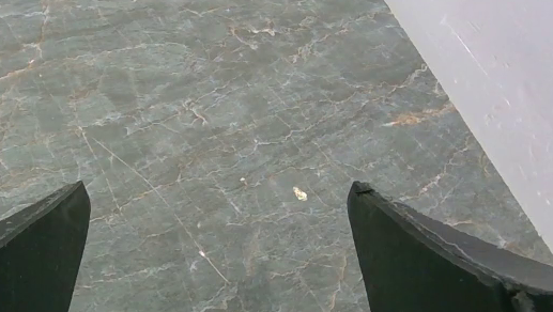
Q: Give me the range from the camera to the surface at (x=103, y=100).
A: 28.0 centimetres from the camera.
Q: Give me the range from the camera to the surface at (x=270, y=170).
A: 28.3 centimetres from the camera.
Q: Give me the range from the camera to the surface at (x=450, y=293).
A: 8.9 centimetres from the camera.
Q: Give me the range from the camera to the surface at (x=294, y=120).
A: 31.4 centimetres from the camera.
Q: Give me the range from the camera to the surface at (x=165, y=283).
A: 22.4 centimetres from the camera.
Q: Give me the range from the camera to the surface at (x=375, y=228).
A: 13.1 centimetres from the camera.
